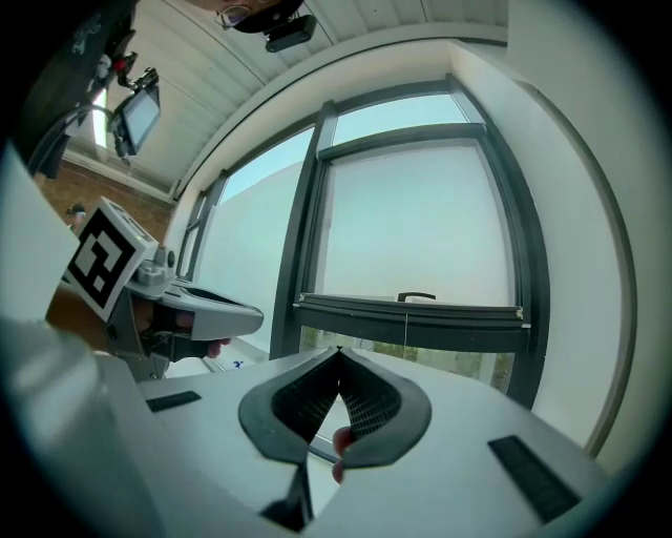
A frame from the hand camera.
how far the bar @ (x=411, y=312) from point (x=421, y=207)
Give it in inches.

Looks like 16.0 inches.

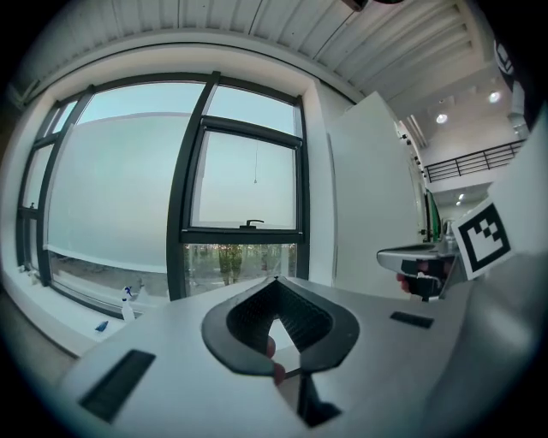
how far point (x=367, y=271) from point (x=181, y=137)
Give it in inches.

Looks like 56.4 inches.

